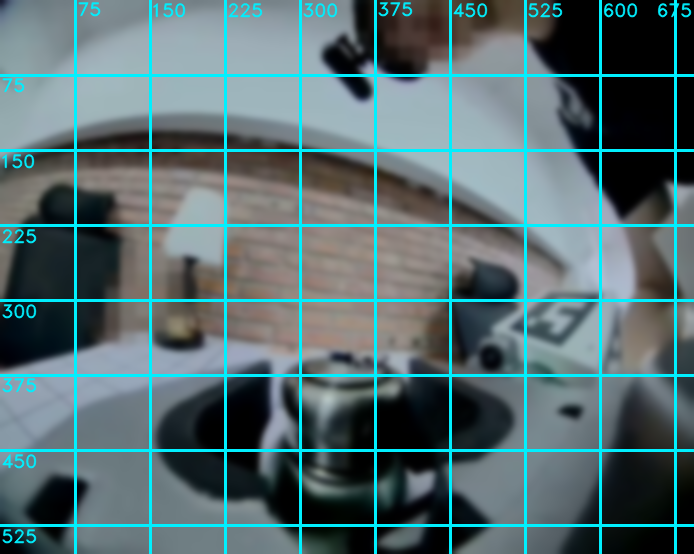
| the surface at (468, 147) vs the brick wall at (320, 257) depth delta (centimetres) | 9.8 |
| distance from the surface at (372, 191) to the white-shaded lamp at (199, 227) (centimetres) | 60.0 |
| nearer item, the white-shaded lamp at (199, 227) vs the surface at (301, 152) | white-shaded lamp at (199, 227) |
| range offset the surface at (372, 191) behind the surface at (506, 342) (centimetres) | 59.2 |
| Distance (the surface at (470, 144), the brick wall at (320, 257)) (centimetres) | 94.7 |
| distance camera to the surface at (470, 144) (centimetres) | 72.1 |
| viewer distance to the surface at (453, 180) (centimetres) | 64.7 |
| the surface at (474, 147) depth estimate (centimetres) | 72.7 |
